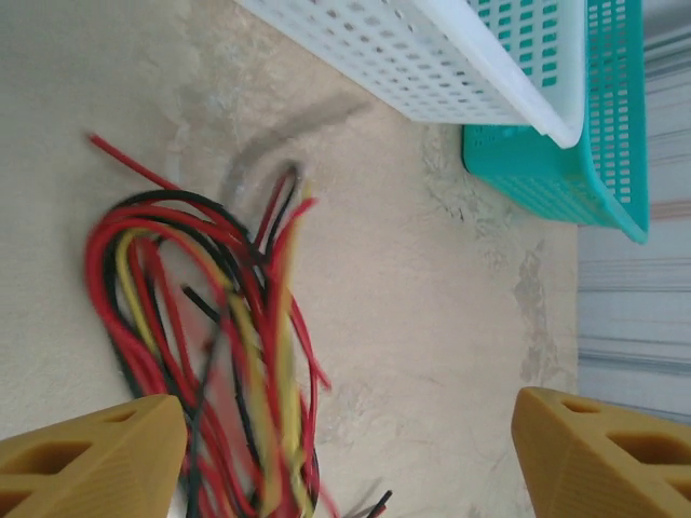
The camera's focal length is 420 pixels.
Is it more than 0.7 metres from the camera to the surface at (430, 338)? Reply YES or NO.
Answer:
NO
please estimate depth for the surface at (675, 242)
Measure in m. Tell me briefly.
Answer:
The depth is 0.606 metres.
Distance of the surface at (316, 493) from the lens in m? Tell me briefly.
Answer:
Maybe 0.220 metres.
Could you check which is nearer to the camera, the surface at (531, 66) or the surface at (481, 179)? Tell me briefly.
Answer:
The surface at (531, 66) is closest.
